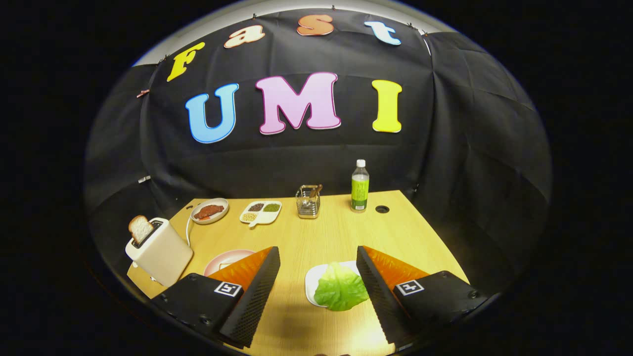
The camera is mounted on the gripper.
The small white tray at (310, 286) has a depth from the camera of 0.306 m.
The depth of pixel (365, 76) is 0.578 m.
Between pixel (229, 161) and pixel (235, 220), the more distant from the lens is pixel (229, 161).
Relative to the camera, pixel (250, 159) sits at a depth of 0.745 m.
